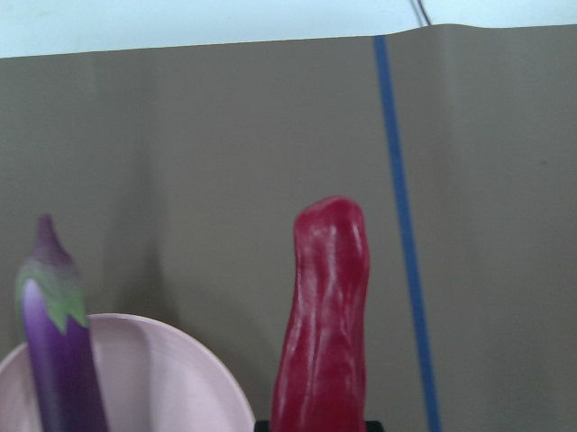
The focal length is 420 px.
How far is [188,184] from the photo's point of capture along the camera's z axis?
1.079 ft

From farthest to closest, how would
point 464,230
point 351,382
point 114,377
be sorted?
point 464,230, point 114,377, point 351,382

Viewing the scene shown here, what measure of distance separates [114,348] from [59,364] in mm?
55

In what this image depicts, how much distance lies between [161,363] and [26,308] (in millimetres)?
102

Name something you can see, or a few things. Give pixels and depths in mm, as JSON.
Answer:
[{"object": "pepper", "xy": [325, 315], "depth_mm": 134}]

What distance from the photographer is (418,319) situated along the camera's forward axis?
1.060 feet

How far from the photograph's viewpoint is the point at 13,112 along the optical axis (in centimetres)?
33.1

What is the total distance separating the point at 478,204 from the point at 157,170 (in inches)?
10.04

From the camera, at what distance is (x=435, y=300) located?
324mm

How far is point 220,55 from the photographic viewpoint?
339 millimetres

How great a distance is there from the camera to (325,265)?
0.139 meters

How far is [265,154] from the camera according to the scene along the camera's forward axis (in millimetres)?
333

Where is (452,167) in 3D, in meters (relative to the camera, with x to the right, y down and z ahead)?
(0.131, -0.040, 0.334)

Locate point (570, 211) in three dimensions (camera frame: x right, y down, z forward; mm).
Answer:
(225, -5, 332)

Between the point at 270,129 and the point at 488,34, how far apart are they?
0.197m

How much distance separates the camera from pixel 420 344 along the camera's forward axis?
1.055 ft

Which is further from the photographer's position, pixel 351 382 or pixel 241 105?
pixel 241 105
